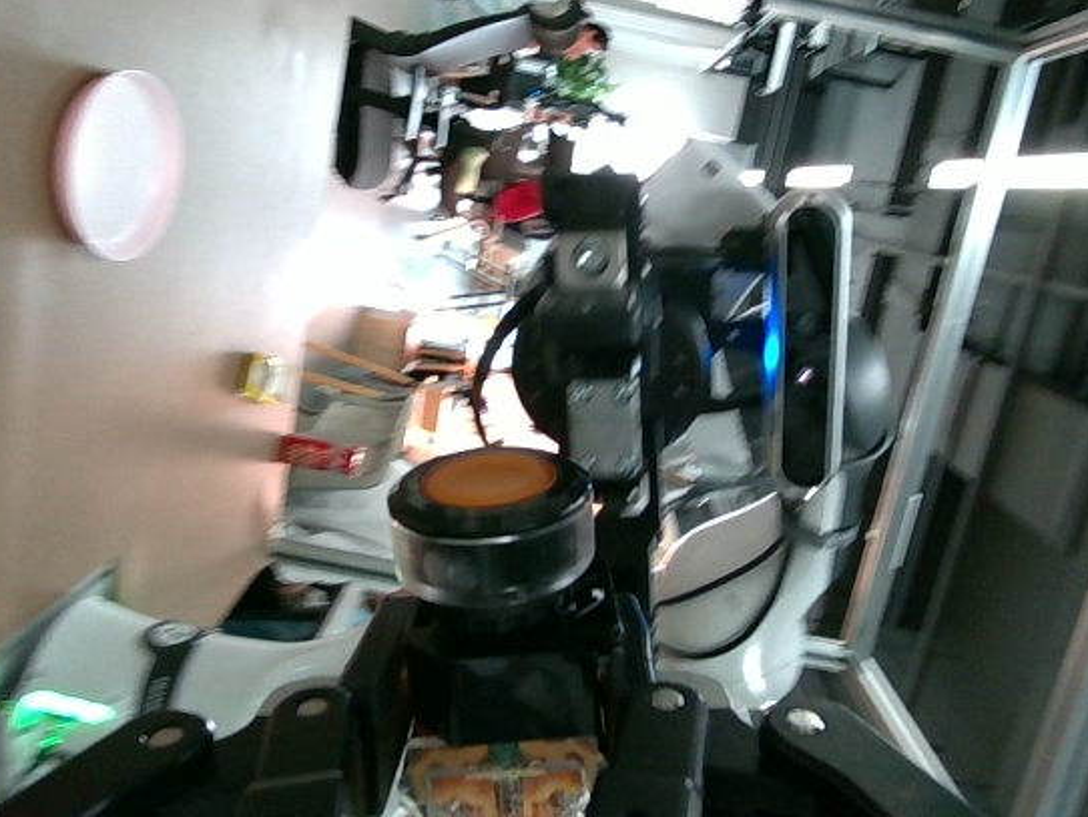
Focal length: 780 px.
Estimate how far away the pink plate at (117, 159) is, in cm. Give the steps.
Physical size ≈ 18.0 cm
Edges: (118, 73), (118, 259)
Size in the image = 259 - 73 = 186 px
Depth = focal length * physical size / size in the image = 780 * 18.0 / 186 = 75.5 cm
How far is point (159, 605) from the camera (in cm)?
105.0
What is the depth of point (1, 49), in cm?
58.5
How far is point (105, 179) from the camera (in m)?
0.734
